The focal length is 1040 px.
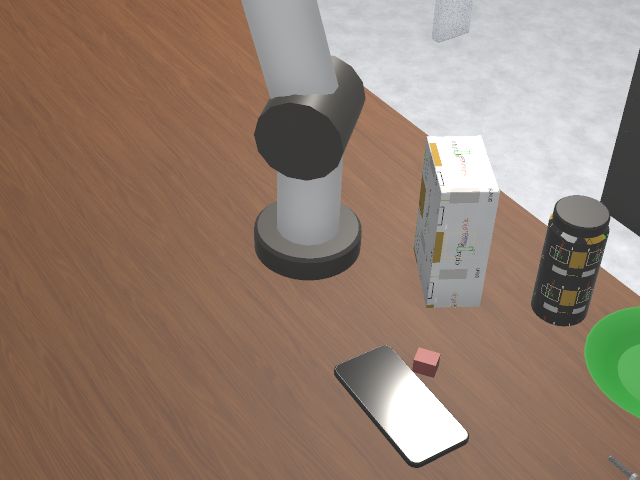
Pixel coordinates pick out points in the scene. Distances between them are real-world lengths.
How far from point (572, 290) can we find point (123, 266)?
0.524 m

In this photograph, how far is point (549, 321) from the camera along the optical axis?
1.183 metres

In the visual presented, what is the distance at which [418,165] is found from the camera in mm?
1422

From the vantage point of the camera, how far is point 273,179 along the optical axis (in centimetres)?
138.8

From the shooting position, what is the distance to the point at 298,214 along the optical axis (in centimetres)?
120.5

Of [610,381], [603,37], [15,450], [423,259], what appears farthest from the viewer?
[603,37]

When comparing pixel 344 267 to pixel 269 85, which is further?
pixel 344 267

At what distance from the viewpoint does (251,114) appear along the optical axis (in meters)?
1.506

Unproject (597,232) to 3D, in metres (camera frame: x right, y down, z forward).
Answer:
(0.293, -0.008, 1.099)

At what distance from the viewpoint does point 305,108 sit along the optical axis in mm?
1090

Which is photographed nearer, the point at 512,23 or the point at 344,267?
the point at 344,267

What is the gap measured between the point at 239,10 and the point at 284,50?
708 millimetres

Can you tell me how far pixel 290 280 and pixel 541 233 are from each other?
13.04 inches

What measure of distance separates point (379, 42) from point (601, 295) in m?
2.141

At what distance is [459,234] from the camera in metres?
1.136

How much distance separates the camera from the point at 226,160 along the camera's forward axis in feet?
4.651

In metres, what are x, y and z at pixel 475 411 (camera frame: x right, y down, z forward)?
(0.163, 0.180, 1.089)
